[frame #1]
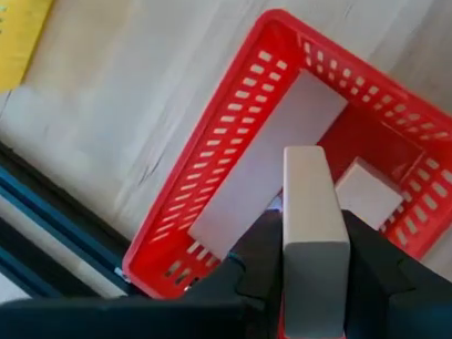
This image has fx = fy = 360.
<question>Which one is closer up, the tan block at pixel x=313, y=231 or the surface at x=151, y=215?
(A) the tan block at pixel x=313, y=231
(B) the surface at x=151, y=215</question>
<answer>A</answer>
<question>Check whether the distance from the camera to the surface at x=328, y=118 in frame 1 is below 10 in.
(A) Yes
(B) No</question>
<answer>A</answer>
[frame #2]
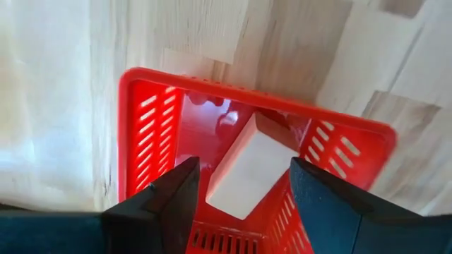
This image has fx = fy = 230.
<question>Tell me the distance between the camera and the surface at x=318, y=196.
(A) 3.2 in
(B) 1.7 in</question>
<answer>A</answer>
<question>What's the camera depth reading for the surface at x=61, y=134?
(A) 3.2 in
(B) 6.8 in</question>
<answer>B</answer>
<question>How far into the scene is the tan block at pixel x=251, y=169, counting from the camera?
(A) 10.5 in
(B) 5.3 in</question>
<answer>B</answer>
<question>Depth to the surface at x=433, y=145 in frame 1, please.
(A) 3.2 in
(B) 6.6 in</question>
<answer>B</answer>
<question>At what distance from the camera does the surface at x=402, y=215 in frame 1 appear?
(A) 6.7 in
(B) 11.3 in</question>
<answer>A</answer>
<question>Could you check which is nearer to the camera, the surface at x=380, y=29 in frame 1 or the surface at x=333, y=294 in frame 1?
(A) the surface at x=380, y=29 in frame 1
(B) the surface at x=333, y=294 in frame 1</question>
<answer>B</answer>
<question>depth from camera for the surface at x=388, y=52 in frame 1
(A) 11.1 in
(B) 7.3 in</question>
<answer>B</answer>
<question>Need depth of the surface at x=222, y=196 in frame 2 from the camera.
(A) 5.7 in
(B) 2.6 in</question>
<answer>A</answer>
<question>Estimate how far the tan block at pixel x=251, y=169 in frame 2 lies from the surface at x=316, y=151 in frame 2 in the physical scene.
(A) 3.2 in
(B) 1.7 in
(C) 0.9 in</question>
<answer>B</answer>
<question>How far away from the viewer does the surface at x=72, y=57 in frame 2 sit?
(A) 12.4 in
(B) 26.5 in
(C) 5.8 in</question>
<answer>C</answer>
